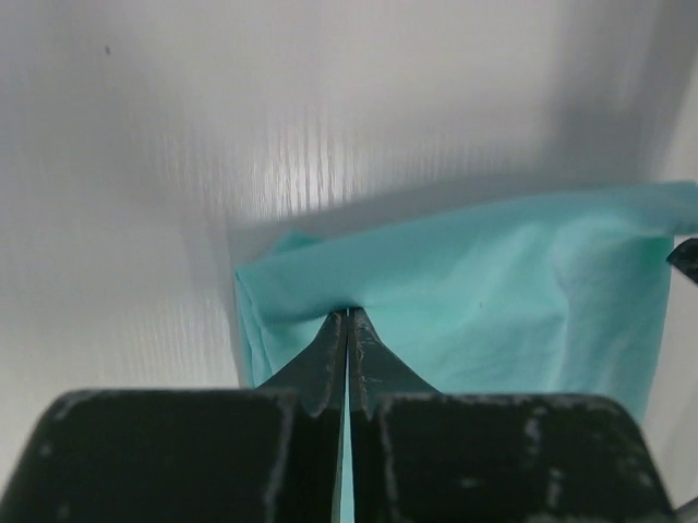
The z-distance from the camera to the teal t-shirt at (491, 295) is 7.8 inches.
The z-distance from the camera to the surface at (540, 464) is 1.2 inches.
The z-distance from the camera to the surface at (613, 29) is 7.3 inches.
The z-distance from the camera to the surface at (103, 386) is 5.7 inches.
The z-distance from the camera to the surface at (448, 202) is 7.0 inches.
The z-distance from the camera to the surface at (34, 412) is 5.5 inches.
